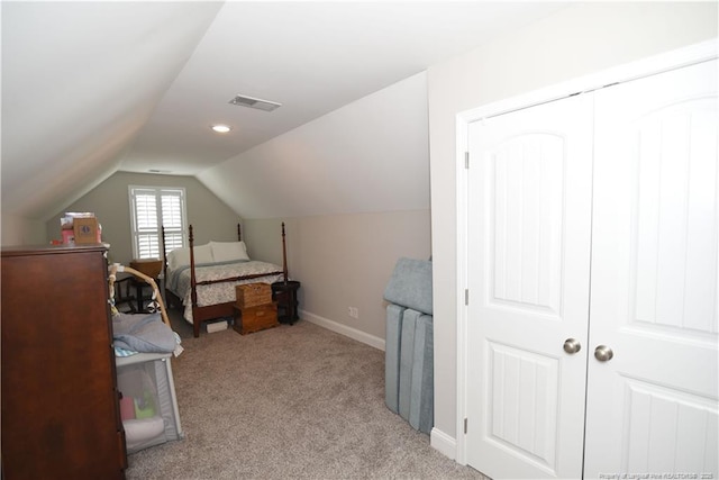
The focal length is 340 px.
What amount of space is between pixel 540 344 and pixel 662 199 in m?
0.80

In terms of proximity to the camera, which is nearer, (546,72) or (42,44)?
(42,44)

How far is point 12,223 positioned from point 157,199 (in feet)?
10.00

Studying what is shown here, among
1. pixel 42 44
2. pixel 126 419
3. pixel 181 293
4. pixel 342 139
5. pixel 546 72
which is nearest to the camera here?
pixel 42 44

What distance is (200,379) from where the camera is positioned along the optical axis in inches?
123

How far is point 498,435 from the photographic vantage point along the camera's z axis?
1.86 meters

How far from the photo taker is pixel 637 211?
1.37 metres

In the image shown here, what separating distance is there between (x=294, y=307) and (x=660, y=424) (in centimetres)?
407

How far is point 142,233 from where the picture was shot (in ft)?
19.1

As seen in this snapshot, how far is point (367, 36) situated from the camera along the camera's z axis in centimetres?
175

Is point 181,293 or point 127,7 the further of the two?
point 181,293

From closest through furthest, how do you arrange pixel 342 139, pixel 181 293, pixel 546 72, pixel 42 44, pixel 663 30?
pixel 42 44
pixel 663 30
pixel 546 72
pixel 342 139
pixel 181 293

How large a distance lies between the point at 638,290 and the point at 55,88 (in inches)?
95.7

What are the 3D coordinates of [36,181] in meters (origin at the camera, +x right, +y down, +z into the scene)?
(-2.30, -0.42, 2.45)

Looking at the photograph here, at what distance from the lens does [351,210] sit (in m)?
4.06

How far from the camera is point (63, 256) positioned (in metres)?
1.59

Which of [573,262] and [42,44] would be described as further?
[573,262]

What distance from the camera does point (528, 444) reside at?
1.75 metres

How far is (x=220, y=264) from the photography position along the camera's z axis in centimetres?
562

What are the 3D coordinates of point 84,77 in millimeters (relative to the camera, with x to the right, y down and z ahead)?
(-1113, -660, 1394)

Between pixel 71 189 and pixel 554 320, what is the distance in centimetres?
486

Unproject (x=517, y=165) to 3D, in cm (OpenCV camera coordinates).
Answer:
(78, -37, 170)

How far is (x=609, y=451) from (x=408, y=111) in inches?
88.4
